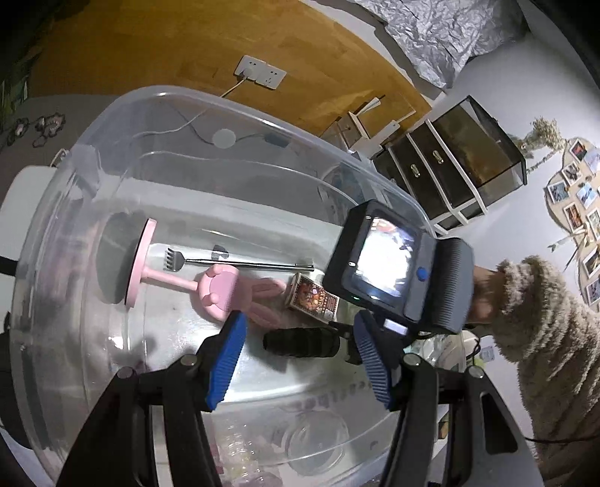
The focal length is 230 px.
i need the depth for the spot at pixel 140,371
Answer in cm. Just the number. 19.7
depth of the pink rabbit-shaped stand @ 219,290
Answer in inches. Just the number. 10.7
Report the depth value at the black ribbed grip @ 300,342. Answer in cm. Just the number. 29.4
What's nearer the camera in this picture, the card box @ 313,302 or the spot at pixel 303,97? card box @ 313,302
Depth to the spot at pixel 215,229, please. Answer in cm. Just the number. 33.2
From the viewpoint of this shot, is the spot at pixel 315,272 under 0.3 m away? no
